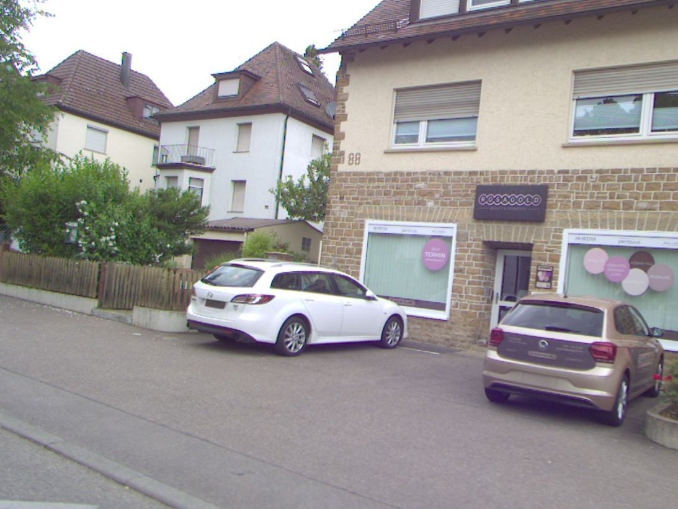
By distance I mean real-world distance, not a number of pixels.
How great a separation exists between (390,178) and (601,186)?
16.6ft

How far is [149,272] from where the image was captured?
11.7 metres

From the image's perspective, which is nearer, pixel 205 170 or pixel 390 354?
pixel 390 354

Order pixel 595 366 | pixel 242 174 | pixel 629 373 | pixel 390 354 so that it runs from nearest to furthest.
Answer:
pixel 595 366, pixel 629 373, pixel 390 354, pixel 242 174

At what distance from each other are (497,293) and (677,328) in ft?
12.8

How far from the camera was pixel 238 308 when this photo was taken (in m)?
9.61

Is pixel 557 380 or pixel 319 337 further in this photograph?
pixel 319 337

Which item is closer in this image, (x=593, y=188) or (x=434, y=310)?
(x=593, y=188)

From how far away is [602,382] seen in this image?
21.0 feet

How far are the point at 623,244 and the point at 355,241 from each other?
6.41 meters

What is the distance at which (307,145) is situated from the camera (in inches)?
1274

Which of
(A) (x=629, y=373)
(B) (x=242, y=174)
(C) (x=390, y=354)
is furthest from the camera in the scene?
(B) (x=242, y=174)

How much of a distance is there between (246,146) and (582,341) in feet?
90.6

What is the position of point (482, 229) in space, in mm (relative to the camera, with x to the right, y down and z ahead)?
(3099, -526, 12967)

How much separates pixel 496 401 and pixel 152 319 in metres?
6.67

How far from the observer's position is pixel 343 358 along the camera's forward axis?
1046cm

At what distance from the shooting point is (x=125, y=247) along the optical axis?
1356cm

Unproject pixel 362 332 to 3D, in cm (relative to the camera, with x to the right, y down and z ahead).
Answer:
(46, 139, 1134)

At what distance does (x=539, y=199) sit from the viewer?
12.1 m

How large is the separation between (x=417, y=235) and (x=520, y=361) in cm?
756

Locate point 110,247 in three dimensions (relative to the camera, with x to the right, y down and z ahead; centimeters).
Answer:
(-455, -12, 1315)

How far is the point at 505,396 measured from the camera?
757 cm

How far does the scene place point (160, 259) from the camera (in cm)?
1414
